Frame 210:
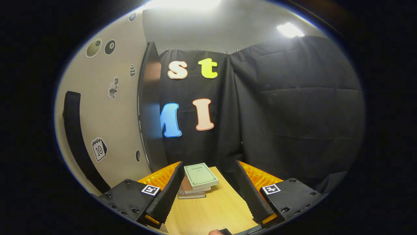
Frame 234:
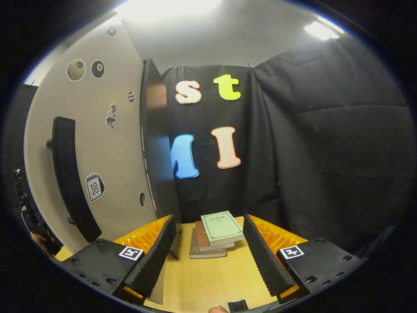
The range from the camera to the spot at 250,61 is 90 cm.
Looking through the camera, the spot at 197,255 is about 43 cm away.
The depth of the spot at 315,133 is 52 cm.
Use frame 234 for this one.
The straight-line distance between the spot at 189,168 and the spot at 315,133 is 73 cm.
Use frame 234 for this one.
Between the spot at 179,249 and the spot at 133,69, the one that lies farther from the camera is the spot at 179,249.
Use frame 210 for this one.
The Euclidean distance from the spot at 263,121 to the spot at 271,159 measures 31 cm.
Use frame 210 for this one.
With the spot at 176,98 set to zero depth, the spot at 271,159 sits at -18 cm.
